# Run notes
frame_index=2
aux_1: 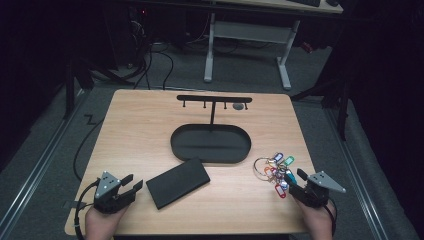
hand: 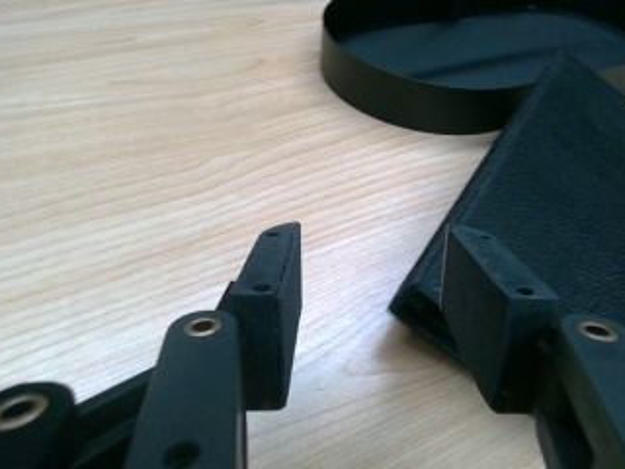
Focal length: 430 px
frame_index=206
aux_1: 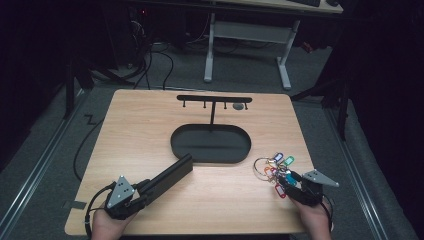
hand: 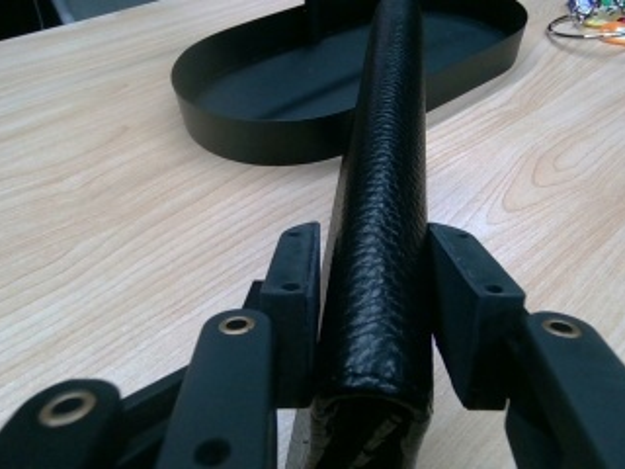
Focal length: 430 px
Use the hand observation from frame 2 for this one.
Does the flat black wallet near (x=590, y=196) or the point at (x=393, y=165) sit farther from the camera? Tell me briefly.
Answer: The point at (x=393, y=165) is the farther one.
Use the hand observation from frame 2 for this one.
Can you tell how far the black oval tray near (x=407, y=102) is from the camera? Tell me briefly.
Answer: It's about 23.7 centimetres away.
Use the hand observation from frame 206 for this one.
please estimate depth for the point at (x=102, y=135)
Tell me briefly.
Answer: 29.3 centimetres or so.
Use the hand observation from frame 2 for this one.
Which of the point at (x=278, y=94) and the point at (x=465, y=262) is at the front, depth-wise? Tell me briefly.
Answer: The point at (x=465, y=262), by the look of it.
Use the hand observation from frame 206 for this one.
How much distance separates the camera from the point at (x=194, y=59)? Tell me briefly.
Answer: The camera is 31.0 centimetres from the point at (x=194, y=59).
